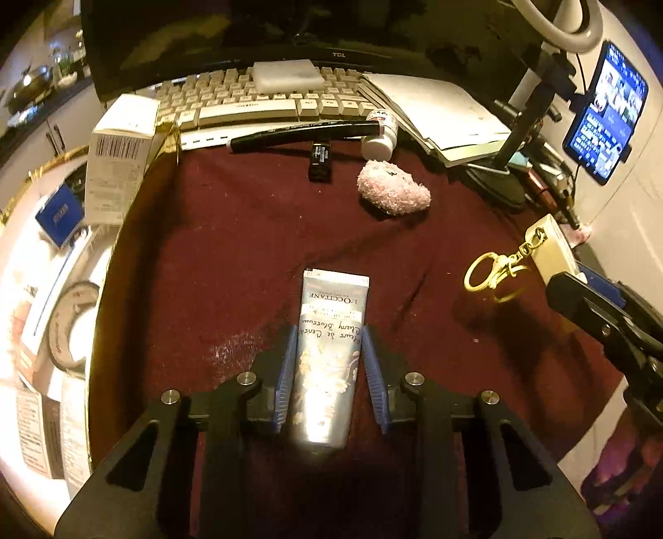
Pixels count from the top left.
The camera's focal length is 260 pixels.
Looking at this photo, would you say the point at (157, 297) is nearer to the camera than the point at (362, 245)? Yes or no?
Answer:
yes
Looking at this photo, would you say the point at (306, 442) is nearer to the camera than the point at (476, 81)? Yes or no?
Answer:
yes
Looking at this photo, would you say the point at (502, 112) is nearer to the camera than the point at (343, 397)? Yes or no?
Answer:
no
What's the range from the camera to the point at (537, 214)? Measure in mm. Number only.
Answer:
240
